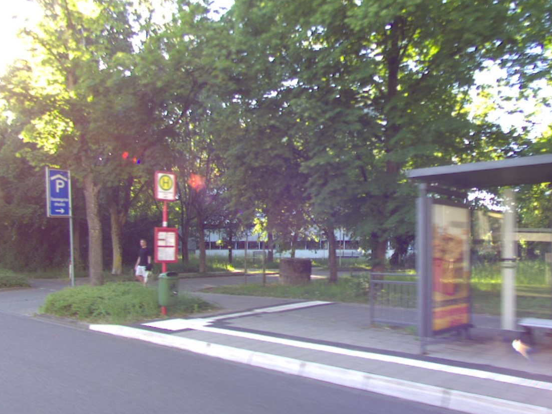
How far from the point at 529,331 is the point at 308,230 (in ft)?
36.0

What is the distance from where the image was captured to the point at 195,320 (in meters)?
10.5

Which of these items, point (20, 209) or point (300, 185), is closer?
point (300, 185)

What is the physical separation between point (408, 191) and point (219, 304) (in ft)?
18.9

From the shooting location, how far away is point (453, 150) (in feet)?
47.9

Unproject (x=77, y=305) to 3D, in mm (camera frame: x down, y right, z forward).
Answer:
(2189, -4489, 11586)

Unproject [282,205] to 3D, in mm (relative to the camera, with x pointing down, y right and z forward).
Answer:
(-40, 248, 17650)

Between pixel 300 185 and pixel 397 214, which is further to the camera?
pixel 300 185

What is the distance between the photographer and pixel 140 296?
11.6 meters

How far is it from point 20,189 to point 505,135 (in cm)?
1964

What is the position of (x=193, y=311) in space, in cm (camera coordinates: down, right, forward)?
(231, -185, 1142)

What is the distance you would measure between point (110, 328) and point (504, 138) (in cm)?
1148

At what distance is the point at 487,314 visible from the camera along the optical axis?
1022cm

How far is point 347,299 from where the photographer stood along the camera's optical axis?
45.1 feet

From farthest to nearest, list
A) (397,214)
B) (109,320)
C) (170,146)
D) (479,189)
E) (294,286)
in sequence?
(294,286)
(170,146)
(397,214)
(109,320)
(479,189)

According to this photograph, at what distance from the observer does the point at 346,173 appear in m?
12.3

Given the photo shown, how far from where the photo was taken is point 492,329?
328 inches

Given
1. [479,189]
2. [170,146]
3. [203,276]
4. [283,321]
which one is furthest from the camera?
[203,276]

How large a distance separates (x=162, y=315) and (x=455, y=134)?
7.98m

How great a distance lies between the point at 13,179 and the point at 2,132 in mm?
3247

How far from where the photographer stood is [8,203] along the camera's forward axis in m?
27.0

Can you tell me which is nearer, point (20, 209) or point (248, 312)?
point (248, 312)

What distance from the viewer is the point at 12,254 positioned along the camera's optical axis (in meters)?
32.1
